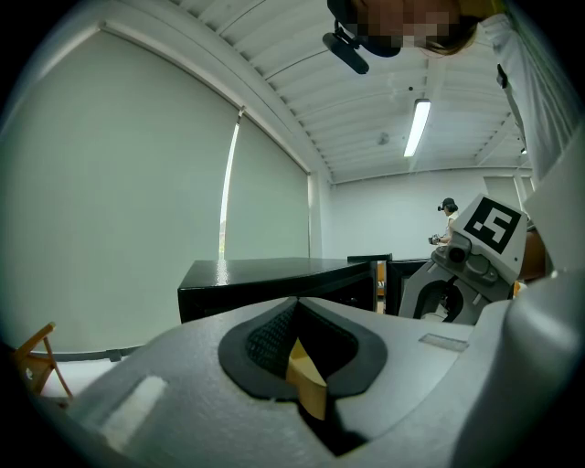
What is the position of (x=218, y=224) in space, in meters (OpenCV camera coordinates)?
(-0.584, -0.060, 1.000)

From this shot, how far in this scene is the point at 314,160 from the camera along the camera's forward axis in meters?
2.34

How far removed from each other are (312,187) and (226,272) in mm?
2615

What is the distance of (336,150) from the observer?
2337 millimetres

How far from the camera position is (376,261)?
291mm

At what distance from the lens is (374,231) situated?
9.391 ft

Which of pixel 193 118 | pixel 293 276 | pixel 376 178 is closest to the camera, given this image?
pixel 293 276

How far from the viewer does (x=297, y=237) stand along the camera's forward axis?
6.949ft

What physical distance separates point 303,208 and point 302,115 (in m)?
1.44

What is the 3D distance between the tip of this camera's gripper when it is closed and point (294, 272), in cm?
7.5

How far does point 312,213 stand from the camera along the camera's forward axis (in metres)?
2.54

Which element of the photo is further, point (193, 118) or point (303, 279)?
point (193, 118)

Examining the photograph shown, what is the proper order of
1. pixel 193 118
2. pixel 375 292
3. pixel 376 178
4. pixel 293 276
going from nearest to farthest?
pixel 293 276, pixel 375 292, pixel 193 118, pixel 376 178

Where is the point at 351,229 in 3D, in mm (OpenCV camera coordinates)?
(1356, -53, 3103)

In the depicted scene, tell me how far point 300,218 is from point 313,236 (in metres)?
0.46

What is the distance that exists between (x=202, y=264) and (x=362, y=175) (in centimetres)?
352.8

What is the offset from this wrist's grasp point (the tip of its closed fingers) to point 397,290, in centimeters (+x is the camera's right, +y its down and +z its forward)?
(20.7, 6.8, 12.6)

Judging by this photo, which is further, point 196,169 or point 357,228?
point 357,228

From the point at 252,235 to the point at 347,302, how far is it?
3.798 feet

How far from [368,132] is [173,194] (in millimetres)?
2667

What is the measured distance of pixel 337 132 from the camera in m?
1.88

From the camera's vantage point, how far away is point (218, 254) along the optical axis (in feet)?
3.23

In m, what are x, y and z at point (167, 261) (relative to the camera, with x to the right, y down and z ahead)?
(-0.765, 0.181, 0.657)

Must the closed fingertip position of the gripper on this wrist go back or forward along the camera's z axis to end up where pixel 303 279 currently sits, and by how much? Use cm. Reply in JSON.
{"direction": "forward", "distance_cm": 5.7}

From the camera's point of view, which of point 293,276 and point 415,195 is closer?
point 293,276

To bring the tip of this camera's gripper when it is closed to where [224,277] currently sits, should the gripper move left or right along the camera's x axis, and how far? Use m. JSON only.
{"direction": "left", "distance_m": 0.091}

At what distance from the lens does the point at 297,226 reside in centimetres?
213.6
